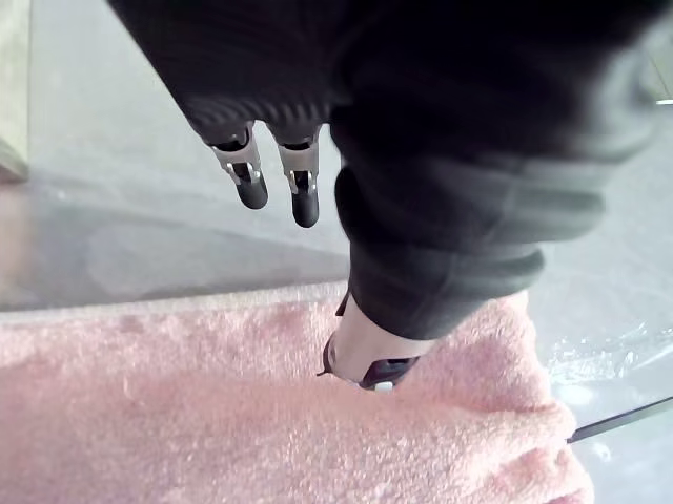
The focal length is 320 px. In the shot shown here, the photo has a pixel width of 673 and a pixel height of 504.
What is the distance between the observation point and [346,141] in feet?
0.204

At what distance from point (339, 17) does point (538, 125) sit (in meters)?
0.034

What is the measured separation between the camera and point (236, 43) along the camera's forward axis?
6.3 centimetres

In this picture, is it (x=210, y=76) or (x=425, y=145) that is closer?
(x=425, y=145)

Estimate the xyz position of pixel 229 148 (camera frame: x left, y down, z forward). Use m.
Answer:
(0.041, -0.041, 0.113)

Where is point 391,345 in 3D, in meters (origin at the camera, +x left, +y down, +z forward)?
(-0.013, 0.022, 0.086)

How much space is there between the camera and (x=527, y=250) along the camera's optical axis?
0.206 ft

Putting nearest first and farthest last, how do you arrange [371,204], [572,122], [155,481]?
1. [572,122]
2. [371,204]
3. [155,481]

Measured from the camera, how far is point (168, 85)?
0.079 metres

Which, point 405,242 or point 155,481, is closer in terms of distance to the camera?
point 405,242

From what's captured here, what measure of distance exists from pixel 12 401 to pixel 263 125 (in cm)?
17.8

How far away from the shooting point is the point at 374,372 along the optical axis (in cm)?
9.9

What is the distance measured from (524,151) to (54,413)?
0.183 m

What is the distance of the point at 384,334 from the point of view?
8.2 cm

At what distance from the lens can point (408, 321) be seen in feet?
0.247

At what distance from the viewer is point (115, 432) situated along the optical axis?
129 millimetres

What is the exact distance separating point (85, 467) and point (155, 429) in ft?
0.086

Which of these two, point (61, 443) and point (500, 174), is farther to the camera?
point (61, 443)

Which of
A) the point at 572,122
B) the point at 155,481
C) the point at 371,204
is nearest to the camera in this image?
the point at 572,122

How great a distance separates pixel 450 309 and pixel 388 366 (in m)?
0.036

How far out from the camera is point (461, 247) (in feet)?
0.200

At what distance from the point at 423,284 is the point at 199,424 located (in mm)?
122

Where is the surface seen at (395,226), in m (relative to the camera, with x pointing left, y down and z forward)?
(-0.010, -0.007, 0.063)
